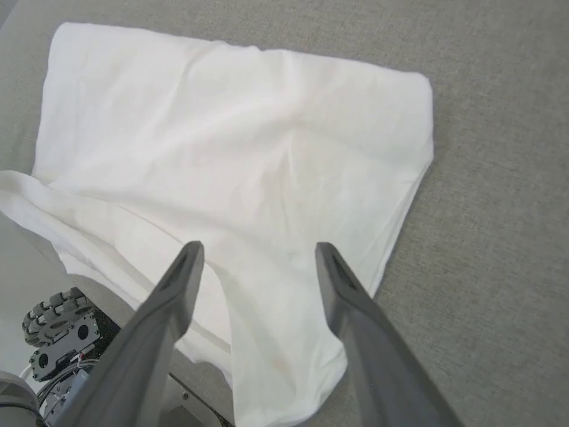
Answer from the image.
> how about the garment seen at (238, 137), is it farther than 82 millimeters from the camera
Yes.
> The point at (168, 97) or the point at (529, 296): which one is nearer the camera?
The point at (529, 296).
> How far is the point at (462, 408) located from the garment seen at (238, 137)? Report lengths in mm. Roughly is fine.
196 millimeters.
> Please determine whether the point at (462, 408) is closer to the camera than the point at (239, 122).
Yes.
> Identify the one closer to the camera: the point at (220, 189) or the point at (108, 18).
The point at (220, 189).
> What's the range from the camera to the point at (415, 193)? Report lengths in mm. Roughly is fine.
173 millimeters.
